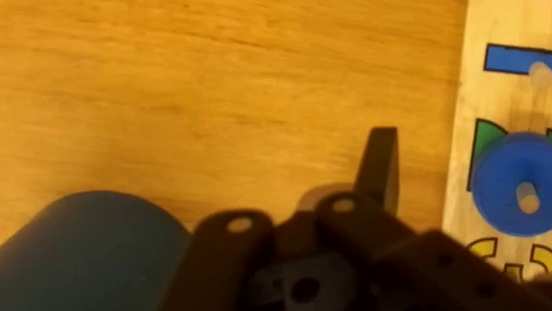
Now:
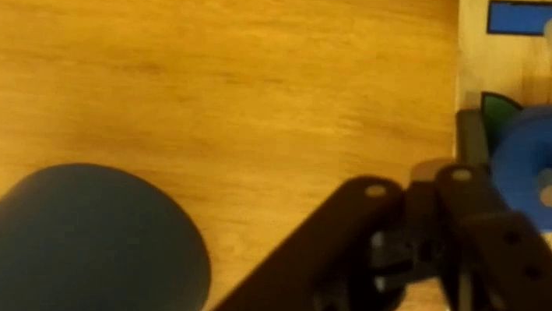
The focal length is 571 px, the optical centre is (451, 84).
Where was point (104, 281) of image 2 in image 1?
[125, 288]
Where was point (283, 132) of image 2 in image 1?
[282, 166]
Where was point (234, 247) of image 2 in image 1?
hidden
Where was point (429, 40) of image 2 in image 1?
[408, 91]
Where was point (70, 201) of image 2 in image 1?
[96, 221]
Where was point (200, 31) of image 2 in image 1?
[218, 79]
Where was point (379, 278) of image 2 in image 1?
on the gripper
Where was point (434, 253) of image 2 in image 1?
on the gripper
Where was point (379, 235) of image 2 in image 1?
on the gripper
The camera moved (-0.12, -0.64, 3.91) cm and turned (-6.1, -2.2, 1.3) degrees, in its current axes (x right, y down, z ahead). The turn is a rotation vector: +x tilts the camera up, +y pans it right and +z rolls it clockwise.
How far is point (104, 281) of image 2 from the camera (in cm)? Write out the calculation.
In image 1: (125, 288)
Lens distortion: small
With the camera's turn undone = (125, 288) rotated by (6.1, 2.2, -1.3) degrees = (167, 225)
Parallax in x = 167 - 104 = 63 px
Pixels from centre = 167 - 451 = -284 px
Depth = (focal length × move right - pixels from centre × move ahead) / parallax = (571 × (-0.12) - (-284) × 3.91) / 63 = (-68.52 - (-1110.44)) / 63 = 1041.92 / 63 = 16.5 cm
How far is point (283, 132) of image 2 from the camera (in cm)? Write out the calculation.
In image 1: (282, 166)
Lens distortion: small
With the camera's turn undone = (282, 166) rotated by (6.1, 2.2, -1.3) degrees = (308, 108)
Parallax in x = 308 - 283 = 25 px
Pixels from centre = 308 - 451 = -143 px
Depth = (focal length × move right - pixels from centre × move ahead) / parallax = (571 × (-0.12) - (-143) × 3.91) / 25 = (-68.52 - (-559.13)) / 25 = 490.61 / 25 = 19.6 cm
